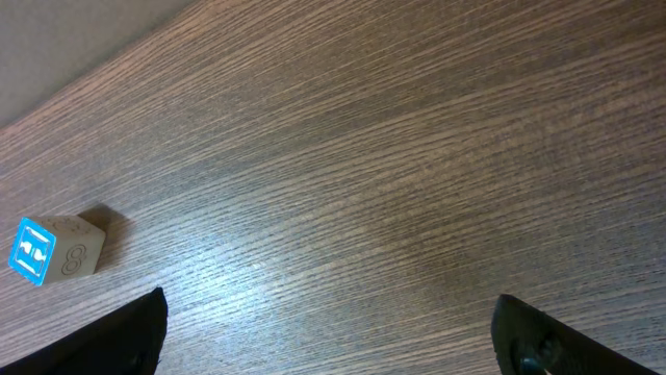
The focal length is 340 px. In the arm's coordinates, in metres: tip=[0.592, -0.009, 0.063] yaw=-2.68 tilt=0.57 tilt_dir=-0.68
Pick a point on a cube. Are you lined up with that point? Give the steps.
Cube: at (58, 243)
Where the gripper would land: (367, 271)
Gap right in the picture ~ -0.165 m
Gap up in the picture ~ 0.010 m
Picture right, in the arm's axes = (cos(yaw), sin(yaw)) = (cos(-2.68), sin(-2.68)) = (-0.895, -0.445)
Picture up, in the arm's axes = (-sin(yaw), cos(yaw)) = (0.445, -0.895)
Move = gap right * picture right + gap up * picture up = -0.165 * (-0.895, -0.445) + 0.010 * (0.445, -0.895) = (0.152, 0.064) m
Target = tip + move = (0.592, -0.009) + (0.152, 0.064) = (0.744, 0.055) m
Length of the move = sqrt(0.152**2 + 0.064**2) = 0.165 m
Lined up (within 0.02 m)? 0.165 >= 0.02, so no
